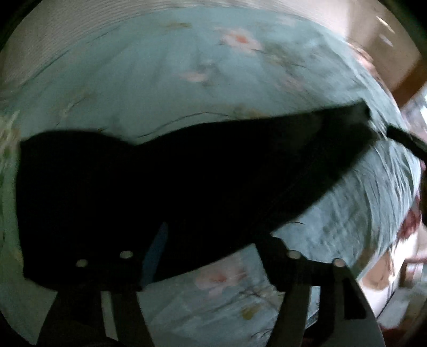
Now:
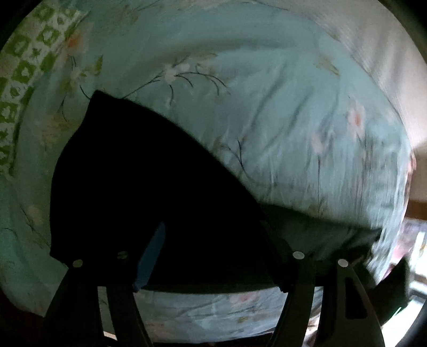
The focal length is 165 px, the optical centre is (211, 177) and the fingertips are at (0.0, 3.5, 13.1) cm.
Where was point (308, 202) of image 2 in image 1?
[217, 118]
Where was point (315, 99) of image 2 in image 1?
[172, 53]
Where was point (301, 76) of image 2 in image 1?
[152, 49]
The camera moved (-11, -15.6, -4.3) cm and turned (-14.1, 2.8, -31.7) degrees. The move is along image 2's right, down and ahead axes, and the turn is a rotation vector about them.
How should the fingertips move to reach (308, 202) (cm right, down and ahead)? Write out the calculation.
Match in image 1: (217, 118)
Lens distortion: large, but it mostly cancels out here
Corrected for the turn = (217, 118) rotated by (14.1, -2.8, 31.7) degrees = (255, 81)
Disparity in y = 81 − 202 = -121 px
Pixels from centre = 81 − 177 = -96 px
Depth = (focal length × move down − pixels from centre × move ahead) / disparity = (165 × (-15.6) − (-96) × (-4.3)) / (-121) = (-2574 − 412.8) / (-121) = -2986.8 / (-121) = 24.7 cm
Right of the camera ≈ 16.9 cm
Down from the camera ≈ 4.3 cm
From the fingertips = (right, down, depth) − fingertips = (16.9, 4.3, 24.7) − (0.0, 3.5, 13.1) = (16.9, 0.8, 11.6) cm
Between the fingers? no
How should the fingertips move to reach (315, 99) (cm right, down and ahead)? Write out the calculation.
Match in image 1: (172, 53)
Lens distortion: too large to triangulate
Depth by eye ≈ 21.5 cm
Right of the camera ≈ 17.7 cm
Down from the camera ≈ -13.2 cm
From the fingertips = (right, down, depth) − fingertips = (17.7, -13.2, 21.5) − (0.0, 3.5, 13.1) = (17.7, -16.7, 8.4) cm
Between the fingers? no
